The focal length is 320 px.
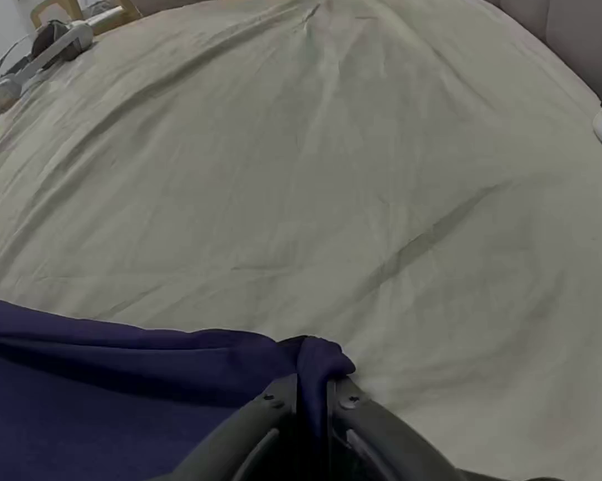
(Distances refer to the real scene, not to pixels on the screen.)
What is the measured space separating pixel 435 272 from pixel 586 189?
0.483 ft

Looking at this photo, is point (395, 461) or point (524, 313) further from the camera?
point (524, 313)

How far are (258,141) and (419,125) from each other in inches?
4.51

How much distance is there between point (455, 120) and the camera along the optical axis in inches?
8.20

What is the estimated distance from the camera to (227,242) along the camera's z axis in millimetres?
165

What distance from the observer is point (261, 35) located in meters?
0.347

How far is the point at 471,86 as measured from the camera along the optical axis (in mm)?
237

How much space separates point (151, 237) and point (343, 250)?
110mm

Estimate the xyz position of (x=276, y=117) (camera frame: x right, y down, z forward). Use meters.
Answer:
(-0.019, -0.092, 0.226)

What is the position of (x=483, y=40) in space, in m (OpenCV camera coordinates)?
(0.232, -0.259, 0.309)

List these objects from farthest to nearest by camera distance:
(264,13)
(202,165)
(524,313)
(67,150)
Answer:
(264,13)
(67,150)
(202,165)
(524,313)

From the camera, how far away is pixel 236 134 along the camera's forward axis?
0.219 metres

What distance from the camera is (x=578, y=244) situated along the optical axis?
139 mm

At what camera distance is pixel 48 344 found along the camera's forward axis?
13.0 cm

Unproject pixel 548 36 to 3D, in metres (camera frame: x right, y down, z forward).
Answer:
(0.350, -0.295, 0.295)

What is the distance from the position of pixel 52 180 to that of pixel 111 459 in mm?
238

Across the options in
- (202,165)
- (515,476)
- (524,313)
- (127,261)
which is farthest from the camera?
(202,165)

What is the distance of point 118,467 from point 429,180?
0.726 feet

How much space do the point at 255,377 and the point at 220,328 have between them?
3.0 cm

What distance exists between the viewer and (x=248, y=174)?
0.192 m

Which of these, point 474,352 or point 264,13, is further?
point 264,13

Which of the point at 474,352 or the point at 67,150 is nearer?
the point at 474,352

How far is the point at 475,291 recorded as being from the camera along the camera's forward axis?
0.134m
